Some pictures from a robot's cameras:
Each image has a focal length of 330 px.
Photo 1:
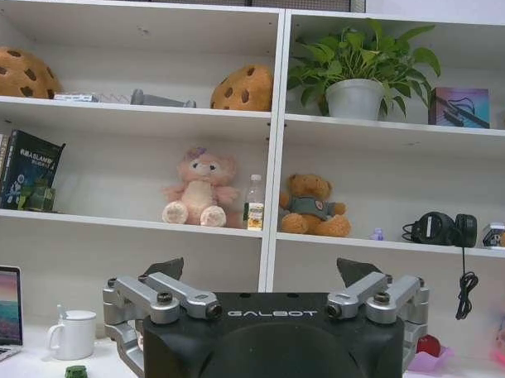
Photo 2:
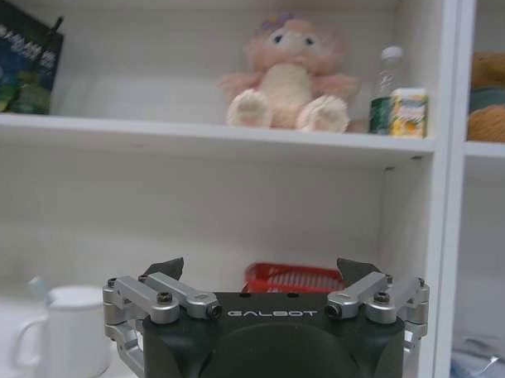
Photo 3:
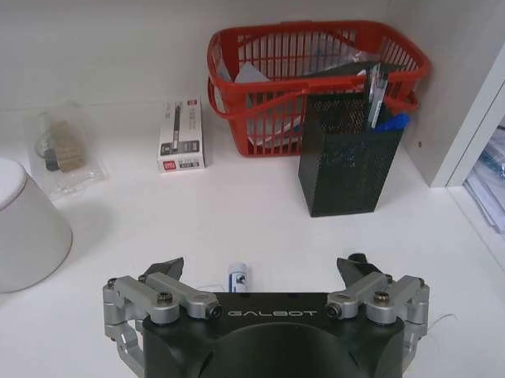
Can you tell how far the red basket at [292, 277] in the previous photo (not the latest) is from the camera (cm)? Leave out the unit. 66.9
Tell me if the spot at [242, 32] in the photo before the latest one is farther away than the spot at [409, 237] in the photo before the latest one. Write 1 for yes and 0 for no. 1
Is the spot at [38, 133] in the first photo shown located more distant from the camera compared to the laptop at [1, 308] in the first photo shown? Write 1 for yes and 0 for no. 1
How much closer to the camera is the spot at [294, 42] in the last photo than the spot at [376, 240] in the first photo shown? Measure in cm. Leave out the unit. 40.7
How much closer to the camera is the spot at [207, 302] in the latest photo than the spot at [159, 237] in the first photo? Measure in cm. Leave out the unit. 100.5
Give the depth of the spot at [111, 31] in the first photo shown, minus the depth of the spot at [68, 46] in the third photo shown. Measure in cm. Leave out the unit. 66.3
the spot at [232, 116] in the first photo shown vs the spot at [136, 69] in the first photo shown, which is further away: spot at [136, 69] in the first photo shown
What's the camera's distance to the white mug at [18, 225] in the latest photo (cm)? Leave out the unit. 26.6
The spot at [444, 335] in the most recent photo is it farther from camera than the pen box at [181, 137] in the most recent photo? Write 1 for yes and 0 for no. 0
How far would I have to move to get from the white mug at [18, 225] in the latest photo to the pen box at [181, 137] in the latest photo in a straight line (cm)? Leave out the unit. 21.5
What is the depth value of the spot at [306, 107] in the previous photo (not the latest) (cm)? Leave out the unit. 49.3
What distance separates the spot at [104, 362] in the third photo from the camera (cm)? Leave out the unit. 25.6
